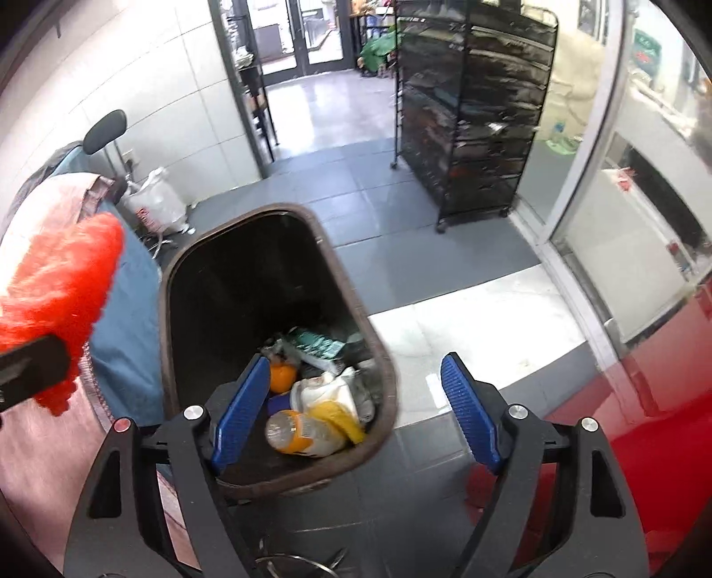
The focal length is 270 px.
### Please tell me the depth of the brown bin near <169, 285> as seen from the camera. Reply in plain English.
The z-distance from the camera to the brown bin near <169, 285> is 0.273 meters.

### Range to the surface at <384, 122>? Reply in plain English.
From where the picture was taken, the surface at <384, 122> is about 1.837 meters away.

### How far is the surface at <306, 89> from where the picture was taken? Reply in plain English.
Measured from the camera, the surface at <306, 89> is 2.639 meters away.

